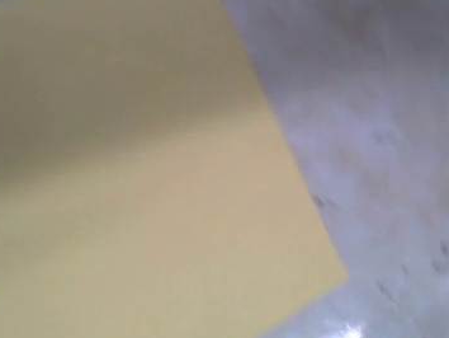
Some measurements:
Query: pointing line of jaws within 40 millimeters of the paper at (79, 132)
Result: No
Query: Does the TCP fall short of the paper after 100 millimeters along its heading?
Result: Yes
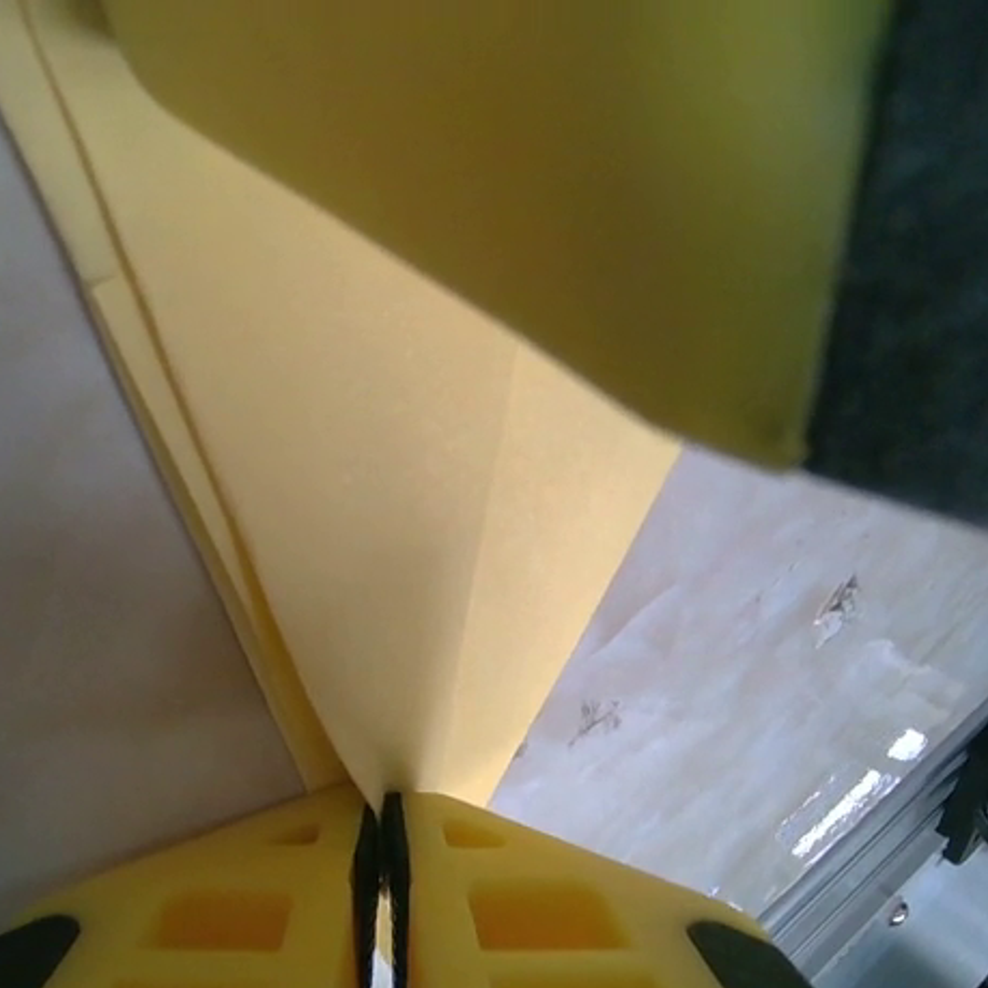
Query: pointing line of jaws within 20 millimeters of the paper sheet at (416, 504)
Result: No
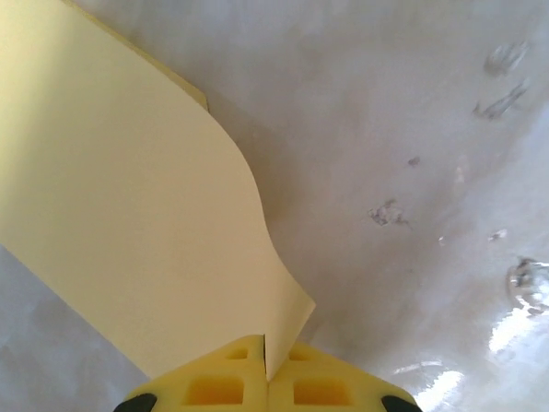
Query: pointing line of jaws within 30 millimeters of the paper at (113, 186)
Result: No
